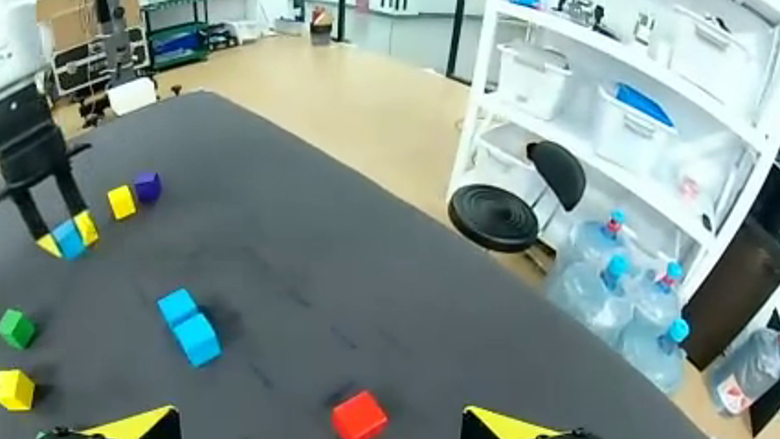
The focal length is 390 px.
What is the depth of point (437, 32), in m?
2.849
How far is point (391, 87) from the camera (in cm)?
280.8
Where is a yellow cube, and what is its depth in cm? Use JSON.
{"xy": [15, 386], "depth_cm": 26.0}
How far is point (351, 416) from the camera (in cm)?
27.8
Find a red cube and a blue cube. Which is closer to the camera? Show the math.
Red cube: pixel (356, 419), depth ≈ 27.6 cm
Blue cube: pixel (195, 335), depth ≈ 32.2 cm
Compare the depths: 27.6 < 32.2
Answer: red cube
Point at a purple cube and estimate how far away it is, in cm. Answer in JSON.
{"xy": [149, 188], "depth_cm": 49.0}
